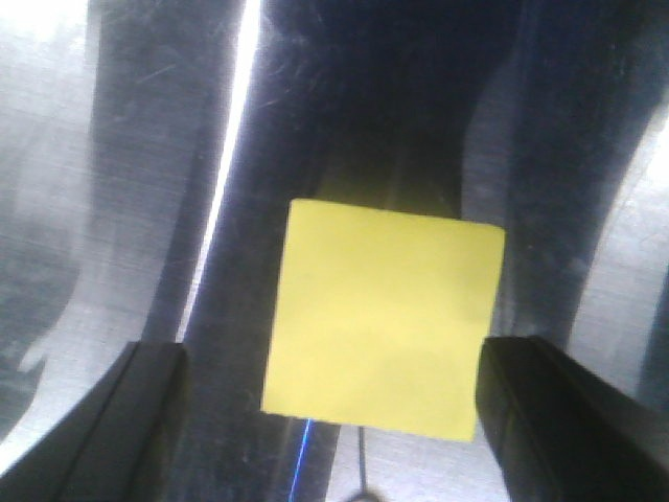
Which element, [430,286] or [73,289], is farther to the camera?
[73,289]

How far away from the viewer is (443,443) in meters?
0.194

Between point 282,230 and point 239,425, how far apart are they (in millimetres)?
75

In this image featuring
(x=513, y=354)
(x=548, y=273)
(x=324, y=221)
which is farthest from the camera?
(x=548, y=273)

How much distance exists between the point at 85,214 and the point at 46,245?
2.2 cm

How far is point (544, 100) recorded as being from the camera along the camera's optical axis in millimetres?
198

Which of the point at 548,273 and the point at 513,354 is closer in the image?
the point at 513,354

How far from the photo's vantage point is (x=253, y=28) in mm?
205

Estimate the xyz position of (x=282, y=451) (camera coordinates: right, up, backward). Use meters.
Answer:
(-0.019, -0.082, -0.198)

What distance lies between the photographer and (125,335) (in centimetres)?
21.4

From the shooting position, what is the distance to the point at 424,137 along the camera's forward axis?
0.638 ft

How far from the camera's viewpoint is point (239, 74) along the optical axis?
207 millimetres

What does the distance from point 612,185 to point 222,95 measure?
150 mm

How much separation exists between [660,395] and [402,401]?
0.372 ft

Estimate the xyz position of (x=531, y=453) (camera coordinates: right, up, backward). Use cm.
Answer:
(3.0, -3.3, -8.0)

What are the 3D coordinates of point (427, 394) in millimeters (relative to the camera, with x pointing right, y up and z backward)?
(26, -45, -146)

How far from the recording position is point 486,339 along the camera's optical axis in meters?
0.116

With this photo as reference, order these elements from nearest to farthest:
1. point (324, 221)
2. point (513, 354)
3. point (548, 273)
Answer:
point (513, 354) → point (324, 221) → point (548, 273)

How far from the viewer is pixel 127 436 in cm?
7.9

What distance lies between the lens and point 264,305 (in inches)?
8.14

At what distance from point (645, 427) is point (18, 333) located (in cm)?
23.0

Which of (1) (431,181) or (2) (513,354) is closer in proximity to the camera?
(2) (513,354)

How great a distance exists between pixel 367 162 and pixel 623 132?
0.092 metres
